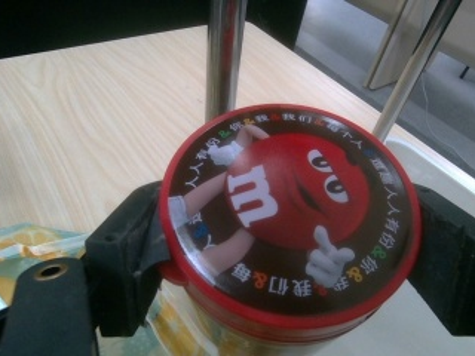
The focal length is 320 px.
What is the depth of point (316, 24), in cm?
234.2
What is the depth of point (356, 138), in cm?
9.1
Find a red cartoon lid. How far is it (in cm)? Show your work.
Location: (288, 202)
Edges: (198, 131), (375, 309)
Apparent size = √((375 - 198)² + (309 - 131)²) = 251 px
Real size ≈ 6.1 cm
Distance = focal length × real size / apparent size = 320 × 6.1 / 251 = 7.8 cm
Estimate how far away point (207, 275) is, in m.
0.068
